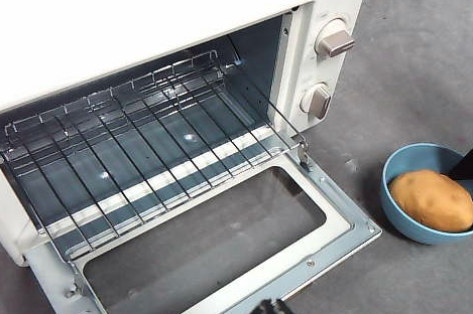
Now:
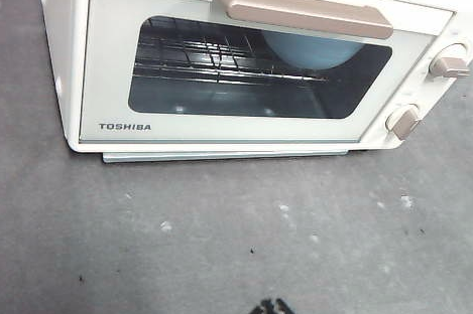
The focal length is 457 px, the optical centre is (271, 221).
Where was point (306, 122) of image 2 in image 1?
[223, 144]
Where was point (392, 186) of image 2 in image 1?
[334, 156]
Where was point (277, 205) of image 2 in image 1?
[229, 226]
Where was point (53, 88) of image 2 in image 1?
out of view
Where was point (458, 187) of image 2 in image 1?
[399, 127]
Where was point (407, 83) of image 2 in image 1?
[303, 70]
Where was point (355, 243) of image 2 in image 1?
[312, 232]
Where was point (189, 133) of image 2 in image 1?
[119, 204]
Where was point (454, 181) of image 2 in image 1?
[394, 122]
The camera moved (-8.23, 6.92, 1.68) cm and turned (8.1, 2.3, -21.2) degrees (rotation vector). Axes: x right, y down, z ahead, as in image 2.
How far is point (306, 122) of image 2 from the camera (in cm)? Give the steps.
Match in image 1: (223, 144)
Lens distortion: small
Without the rotation = (223, 144) rotated by (-8.1, -2.3, 21.2) degrees = (225, 192)
Disparity in x = 225 − 306 = -81 px
Pixels from centre = 225 − 271 = -46 px
Depth = (focal length × move right − pixels from centre × move ahead) ÷ disparity = (457 × (-8.23) − (-46) × 1.68) ÷ (-81) = (-3761.11 − (-77.28)) ÷ (-81) = -3683.83 ÷ (-81) = 45.5 cm
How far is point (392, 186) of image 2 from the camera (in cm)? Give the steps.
Match in image 1: (334, 156)
Lens distortion: small
Without the rotation = (334, 156) rotated by (-8.1, -2.3, 21.2) degrees = (323, 243)
Disparity in x = 323 − 392 = -69 px
Pixels from centre = 323 − 271 = 52 px
Depth = (focal length × move right − pixels from centre × move ahead) ÷ disparity = (457 × (-8.23) − 52 × 1.68) ÷ (-69) = (-3761.11 − 87.36) ÷ (-69) = -3848.47 ÷ (-69) = 55.8 cm
